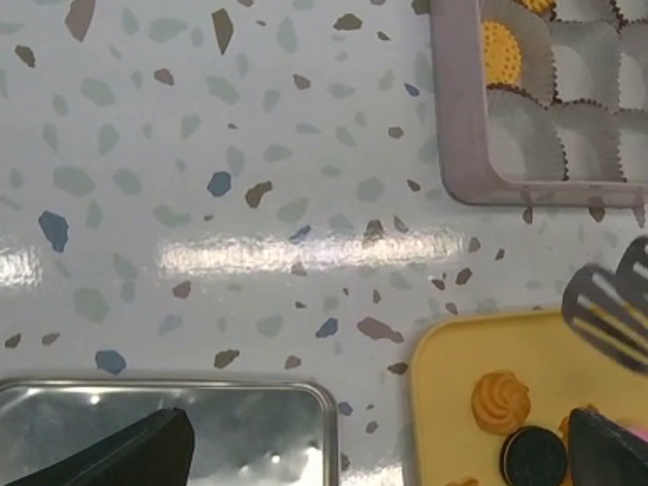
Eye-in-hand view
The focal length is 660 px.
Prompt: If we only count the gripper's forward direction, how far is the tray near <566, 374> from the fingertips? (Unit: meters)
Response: 0.191 meters

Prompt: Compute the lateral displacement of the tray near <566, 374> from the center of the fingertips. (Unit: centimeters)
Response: right: 11.7 centimeters

